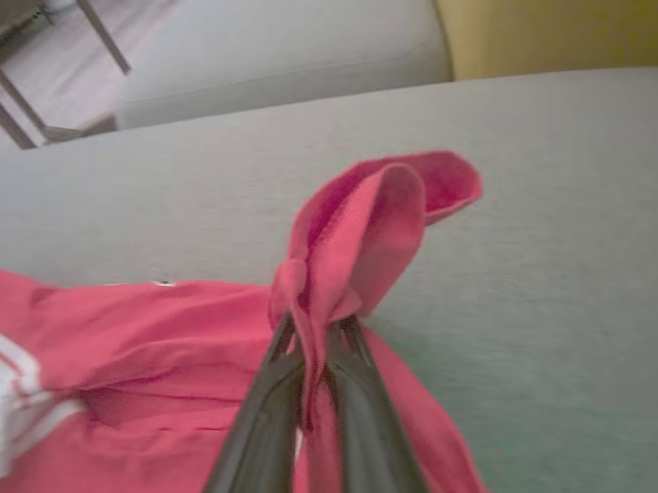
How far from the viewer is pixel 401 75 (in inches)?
21.59

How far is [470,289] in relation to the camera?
0.219 meters

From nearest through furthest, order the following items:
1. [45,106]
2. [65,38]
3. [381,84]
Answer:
[381,84]
[45,106]
[65,38]

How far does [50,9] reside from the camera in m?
2.737

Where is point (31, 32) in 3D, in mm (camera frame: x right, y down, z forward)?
(-2112, -1531, 2522)

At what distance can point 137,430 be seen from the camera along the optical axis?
0.624 feet

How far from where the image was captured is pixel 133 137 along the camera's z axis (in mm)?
429

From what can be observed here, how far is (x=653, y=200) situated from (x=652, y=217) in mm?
17

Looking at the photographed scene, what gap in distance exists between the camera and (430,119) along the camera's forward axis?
340mm

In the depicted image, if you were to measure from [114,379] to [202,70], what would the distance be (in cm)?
53.3

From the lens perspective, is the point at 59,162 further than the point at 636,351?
Yes

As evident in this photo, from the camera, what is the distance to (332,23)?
22.69 inches

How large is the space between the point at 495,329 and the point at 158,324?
0.640 ft

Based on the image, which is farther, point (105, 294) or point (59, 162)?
point (59, 162)

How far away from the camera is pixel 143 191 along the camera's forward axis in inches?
13.38

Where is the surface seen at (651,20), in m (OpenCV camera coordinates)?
(0.357, -0.250, 0.414)

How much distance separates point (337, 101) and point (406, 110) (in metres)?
0.078
